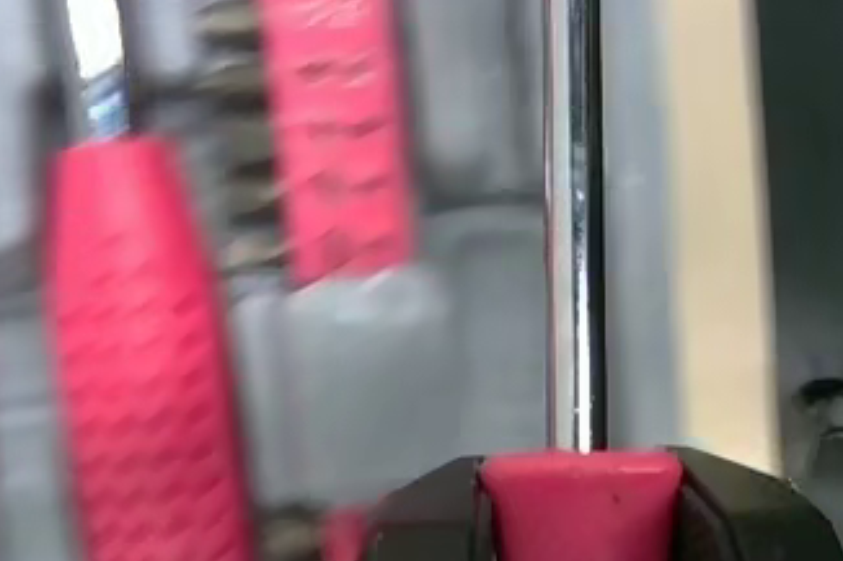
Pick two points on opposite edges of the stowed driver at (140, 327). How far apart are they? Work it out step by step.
True size ~ 2.3 cm
Opposite edges: (50, 340), (227, 316)
Apparent size = sqrt((227 - 50)**2 + (340 - 316)**2) = 179 px
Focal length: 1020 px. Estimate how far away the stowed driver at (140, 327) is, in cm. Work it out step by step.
Distance from the camera = focal length * true size / apparent size = 1020 * 2.3 / 179 = 13.1 cm
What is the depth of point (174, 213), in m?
0.132
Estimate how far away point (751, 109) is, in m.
0.160
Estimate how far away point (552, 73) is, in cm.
9.2
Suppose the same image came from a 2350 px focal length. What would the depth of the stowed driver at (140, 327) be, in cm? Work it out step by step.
Distance from the camera = focal length * true size / apparent size = 2350 * 2.3 / 179 = 30.2 cm
